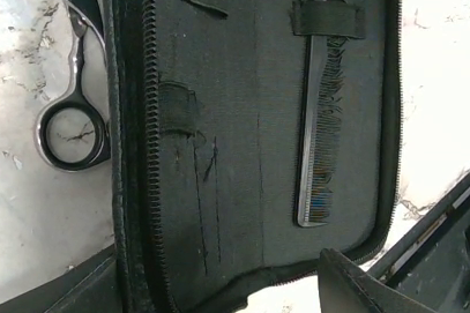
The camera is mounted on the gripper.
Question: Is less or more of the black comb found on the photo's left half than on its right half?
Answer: Less.

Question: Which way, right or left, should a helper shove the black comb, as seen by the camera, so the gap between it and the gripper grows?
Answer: Right.

